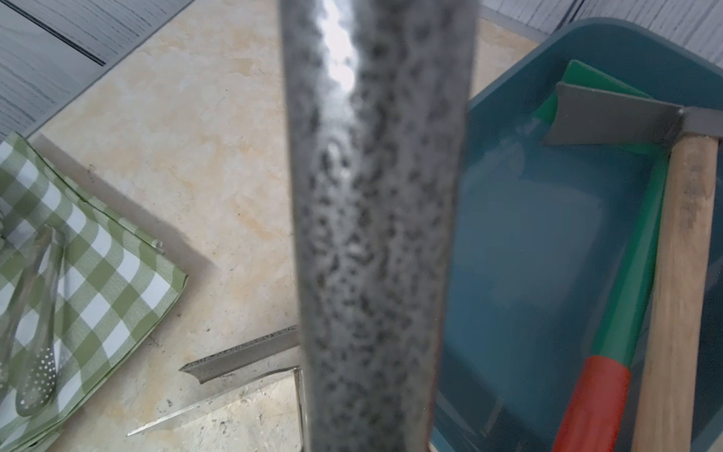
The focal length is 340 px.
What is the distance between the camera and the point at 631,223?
293mm

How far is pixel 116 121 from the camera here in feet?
1.423

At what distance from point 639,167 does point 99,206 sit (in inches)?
20.35

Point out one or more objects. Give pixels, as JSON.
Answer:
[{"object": "small hoe", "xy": [371, 186]}]

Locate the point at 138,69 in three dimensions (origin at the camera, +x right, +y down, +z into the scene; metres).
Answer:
(-0.292, -0.190, 0.466)

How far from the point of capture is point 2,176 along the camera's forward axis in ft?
1.269

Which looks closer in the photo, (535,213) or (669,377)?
(669,377)

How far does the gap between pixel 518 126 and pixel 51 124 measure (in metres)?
0.557

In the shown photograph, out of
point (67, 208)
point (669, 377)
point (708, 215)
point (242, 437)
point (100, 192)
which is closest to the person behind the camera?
point (669, 377)

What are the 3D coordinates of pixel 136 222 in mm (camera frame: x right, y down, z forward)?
(-239, -2, 369)

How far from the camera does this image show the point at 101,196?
390 mm

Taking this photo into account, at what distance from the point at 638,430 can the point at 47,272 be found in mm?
479

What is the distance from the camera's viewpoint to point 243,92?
424 millimetres

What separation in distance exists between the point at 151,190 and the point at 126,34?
0.278 m

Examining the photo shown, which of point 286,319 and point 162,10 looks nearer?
point 286,319

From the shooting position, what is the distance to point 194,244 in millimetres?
351

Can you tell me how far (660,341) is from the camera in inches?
7.51

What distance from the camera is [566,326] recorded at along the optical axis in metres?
0.268
